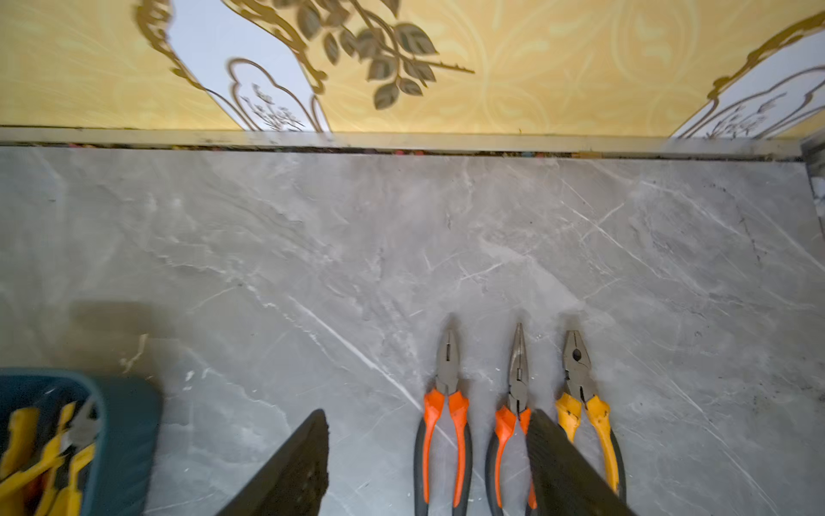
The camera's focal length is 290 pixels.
The gripper's remaining advance to be level with the orange-handled pliers at (x=445, y=389) is five inches.
To center on the orange-handled pliers at (x=445, y=389), the arm must translate right.
